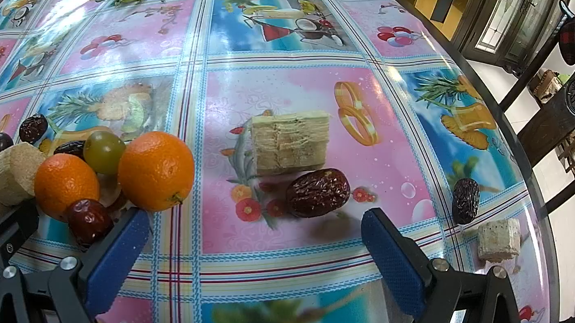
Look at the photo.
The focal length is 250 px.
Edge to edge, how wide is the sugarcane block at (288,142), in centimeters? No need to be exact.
approx. 3 centimeters
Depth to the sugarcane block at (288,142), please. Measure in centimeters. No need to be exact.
approx. 11 centimeters
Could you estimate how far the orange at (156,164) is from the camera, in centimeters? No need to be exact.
approx. 10 centimeters
